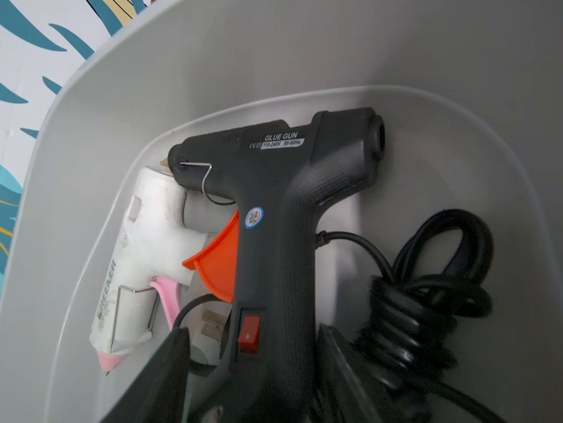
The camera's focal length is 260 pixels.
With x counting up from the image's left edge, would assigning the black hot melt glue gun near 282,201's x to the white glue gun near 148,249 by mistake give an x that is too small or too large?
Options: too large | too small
too large
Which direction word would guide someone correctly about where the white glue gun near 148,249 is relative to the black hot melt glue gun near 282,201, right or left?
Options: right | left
left
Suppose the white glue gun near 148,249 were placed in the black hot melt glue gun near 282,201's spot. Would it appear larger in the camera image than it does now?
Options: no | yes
yes
